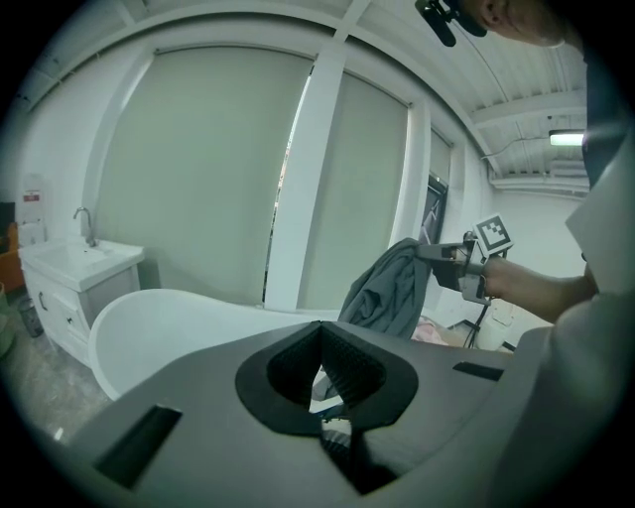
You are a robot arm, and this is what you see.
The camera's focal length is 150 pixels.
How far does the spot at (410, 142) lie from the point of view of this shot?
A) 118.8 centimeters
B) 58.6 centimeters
A) 118.8 centimeters
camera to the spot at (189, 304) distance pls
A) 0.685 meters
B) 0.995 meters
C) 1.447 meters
A) 0.685 meters
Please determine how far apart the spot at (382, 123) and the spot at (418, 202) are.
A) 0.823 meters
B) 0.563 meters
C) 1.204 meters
A) 0.823 meters
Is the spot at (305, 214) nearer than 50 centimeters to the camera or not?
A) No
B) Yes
A) No
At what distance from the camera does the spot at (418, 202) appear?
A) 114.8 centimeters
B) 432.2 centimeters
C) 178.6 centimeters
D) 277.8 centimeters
A) 114.8 centimeters
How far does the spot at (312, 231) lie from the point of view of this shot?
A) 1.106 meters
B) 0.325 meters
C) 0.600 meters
A) 1.106 meters
